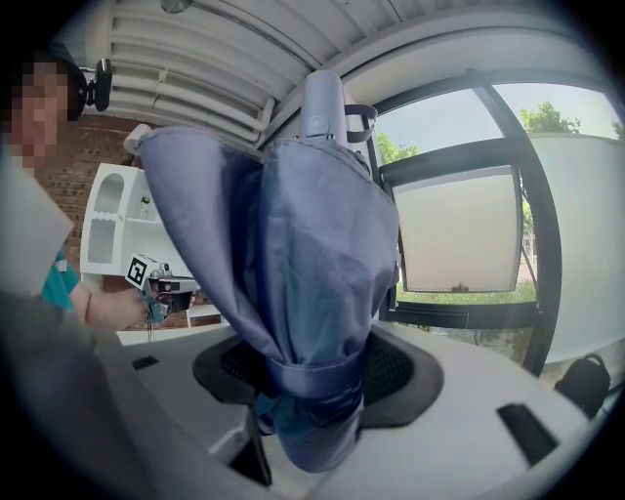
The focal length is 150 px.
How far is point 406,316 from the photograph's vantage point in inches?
27.46

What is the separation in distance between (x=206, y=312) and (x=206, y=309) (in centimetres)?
11.2

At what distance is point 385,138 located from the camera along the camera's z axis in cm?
89.5

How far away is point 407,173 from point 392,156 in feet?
0.766

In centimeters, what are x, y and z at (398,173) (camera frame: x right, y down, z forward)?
(50.5, -44.7, 75.9)

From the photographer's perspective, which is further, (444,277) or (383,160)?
(383,160)

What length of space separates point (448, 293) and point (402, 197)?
2.221ft

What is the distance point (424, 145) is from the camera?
2.337ft

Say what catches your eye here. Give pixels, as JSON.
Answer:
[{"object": "umbrella", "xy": [303, 263]}]

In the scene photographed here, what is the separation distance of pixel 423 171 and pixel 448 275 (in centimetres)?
63.0

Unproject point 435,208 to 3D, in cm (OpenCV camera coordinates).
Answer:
(72.9, -23.8, 73.2)

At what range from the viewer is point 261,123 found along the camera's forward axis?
3.404 ft

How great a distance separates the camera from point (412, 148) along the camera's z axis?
766 mm

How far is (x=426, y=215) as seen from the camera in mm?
767

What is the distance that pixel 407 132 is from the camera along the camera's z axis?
0.779 m

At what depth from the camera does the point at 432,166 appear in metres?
0.634
